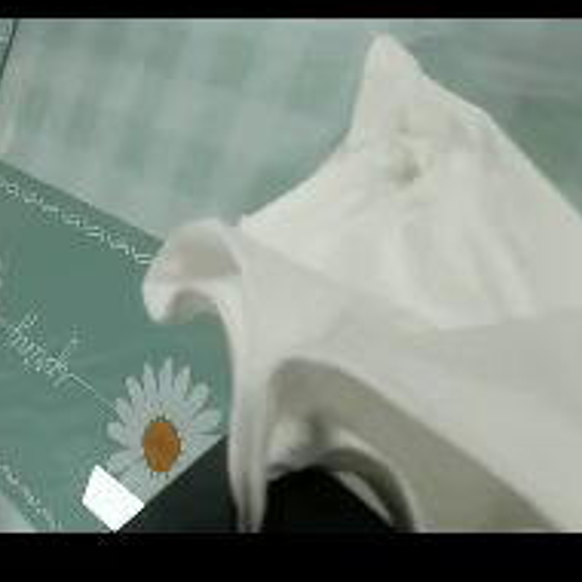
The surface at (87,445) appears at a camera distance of 57.2 cm.
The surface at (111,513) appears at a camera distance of 54.3 cm.
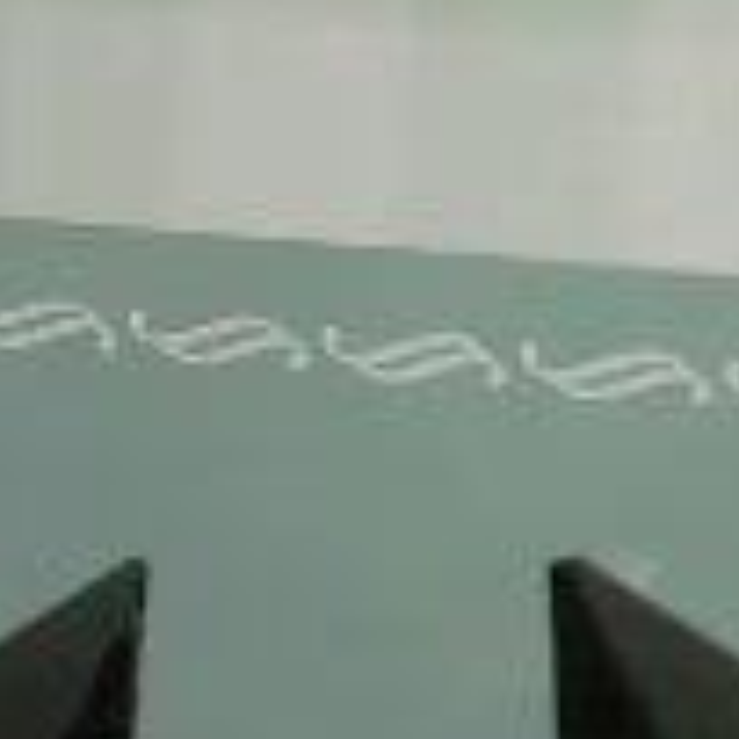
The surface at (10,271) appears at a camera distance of 31.1 cm.
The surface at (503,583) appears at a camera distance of 30.6 cm.
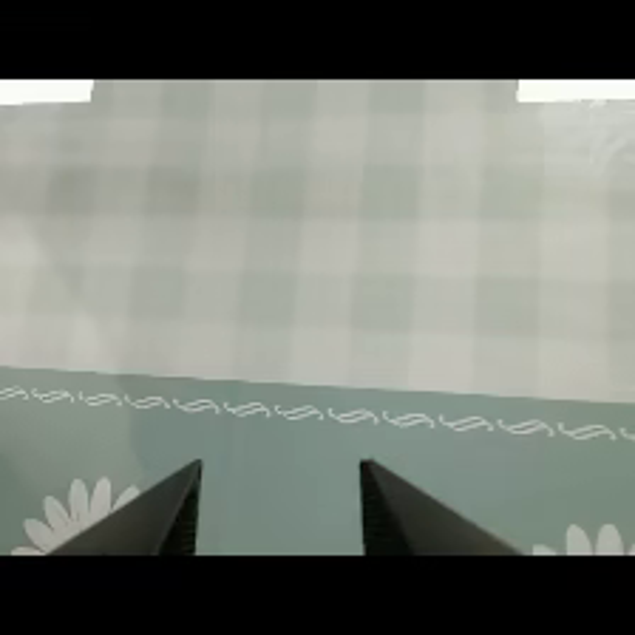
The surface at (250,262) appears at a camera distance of 45.7 cm.
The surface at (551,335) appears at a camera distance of 41.0 cm.
